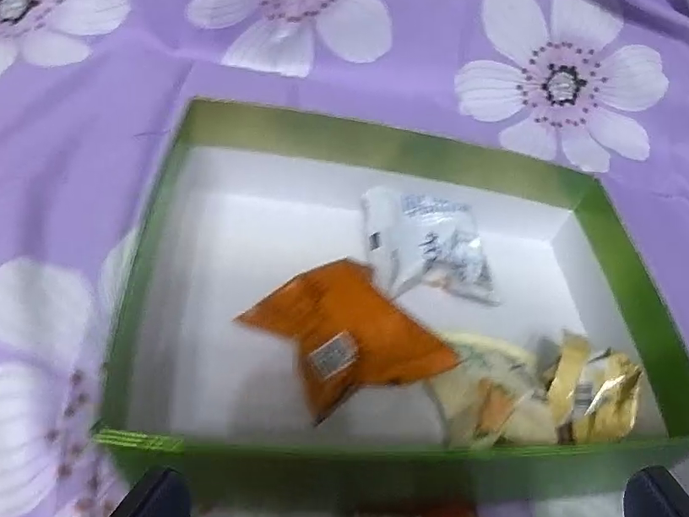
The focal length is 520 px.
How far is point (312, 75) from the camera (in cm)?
47.2
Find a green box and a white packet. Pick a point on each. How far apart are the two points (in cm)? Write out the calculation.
Green box: at (261, 474), depth: about 16.9 cm
White packet: at (420, 238), depth: about 28.8 cm
Gap across the image: about 11.4 cm
Depth gap = 28.8 - 16.9 = 11.9 cm
Straight-line distance = sqrt(gap across the image^2 + depth gap^2) = sqrt(11.4^2 + 11.9^2) = 16.5 cm
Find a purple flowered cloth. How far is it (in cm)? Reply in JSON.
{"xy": [509, 28], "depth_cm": 47.1}
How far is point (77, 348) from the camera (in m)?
0.216
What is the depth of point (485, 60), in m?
0.484
